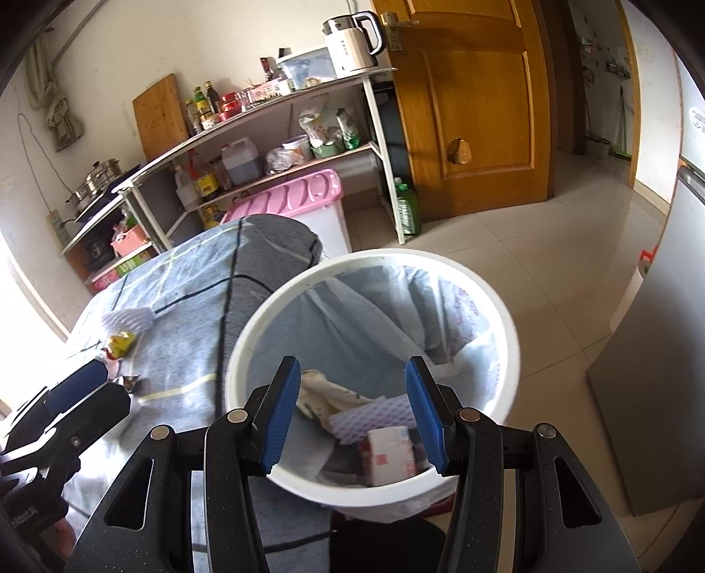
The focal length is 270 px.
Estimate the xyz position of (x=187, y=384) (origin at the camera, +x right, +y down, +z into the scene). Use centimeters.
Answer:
(-16.1, 8.6, 22.2)

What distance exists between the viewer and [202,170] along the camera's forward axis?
107.3 centimetres

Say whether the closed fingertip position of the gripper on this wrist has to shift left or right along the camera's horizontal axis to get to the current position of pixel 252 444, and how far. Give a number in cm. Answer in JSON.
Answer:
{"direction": "left", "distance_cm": 2.9}

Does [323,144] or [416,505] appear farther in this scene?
[323,144]

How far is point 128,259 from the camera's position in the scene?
1.034 m

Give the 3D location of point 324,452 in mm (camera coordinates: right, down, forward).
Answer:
(-26, 151, 230)

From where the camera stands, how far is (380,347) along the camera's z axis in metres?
0.339

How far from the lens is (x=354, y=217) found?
1.397 metres

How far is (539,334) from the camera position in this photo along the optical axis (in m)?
0.689

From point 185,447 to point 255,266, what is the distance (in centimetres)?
33.2

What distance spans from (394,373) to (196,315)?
0.866 ft

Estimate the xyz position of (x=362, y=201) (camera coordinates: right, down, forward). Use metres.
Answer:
(0.063, -0.516, 1.412)

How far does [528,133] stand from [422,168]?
587 millimetres

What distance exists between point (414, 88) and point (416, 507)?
118.4 centimetres

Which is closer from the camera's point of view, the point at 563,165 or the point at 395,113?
the point at 395,113

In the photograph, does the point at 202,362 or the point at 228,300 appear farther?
the point at 228,300

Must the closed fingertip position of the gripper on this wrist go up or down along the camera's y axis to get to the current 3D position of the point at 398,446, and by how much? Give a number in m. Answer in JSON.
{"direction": "down", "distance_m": 0.087}

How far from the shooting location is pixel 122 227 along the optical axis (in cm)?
89.7

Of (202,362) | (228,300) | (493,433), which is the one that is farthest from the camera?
(228,300)

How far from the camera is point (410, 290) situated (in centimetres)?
29.2

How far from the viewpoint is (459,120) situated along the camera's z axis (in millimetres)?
895

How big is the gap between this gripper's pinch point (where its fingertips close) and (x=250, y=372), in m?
0.142

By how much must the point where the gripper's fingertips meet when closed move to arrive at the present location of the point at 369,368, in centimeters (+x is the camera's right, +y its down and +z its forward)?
(2.4, 5.7, 21.6)

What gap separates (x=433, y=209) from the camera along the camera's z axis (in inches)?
46.41

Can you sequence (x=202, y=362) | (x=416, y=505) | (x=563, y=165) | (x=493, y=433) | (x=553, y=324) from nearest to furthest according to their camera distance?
(x=493, y=433) → (x=416, y=505) → (x=202, y=362) → (x=553, y=324) → (x=563, y=165)

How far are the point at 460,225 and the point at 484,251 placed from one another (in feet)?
0.707

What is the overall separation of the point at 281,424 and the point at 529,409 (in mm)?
723
